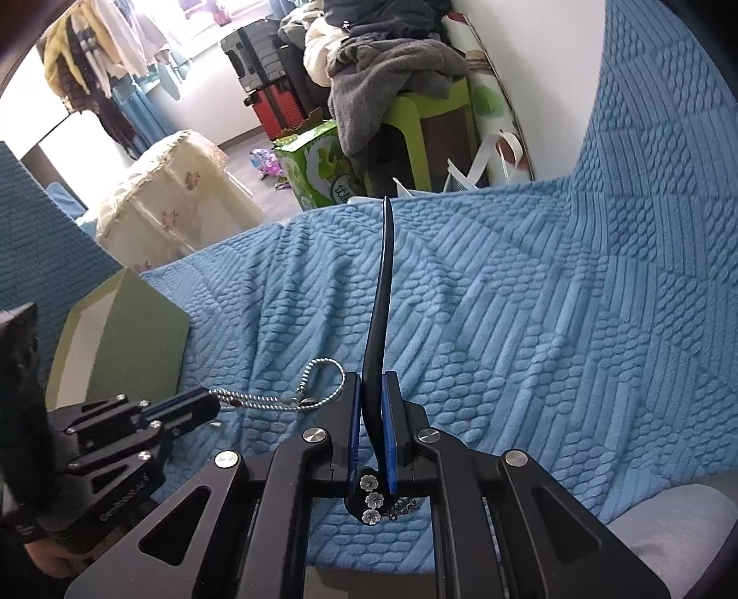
### Depth to point (235, 329), please.
272 millimeters

### Give an estimate of the distance between point (157, 219) and point (235, 329).
483 millimeters

### Straight-line distance, point (487, 132) to point (408, 366)?
613 millimeters

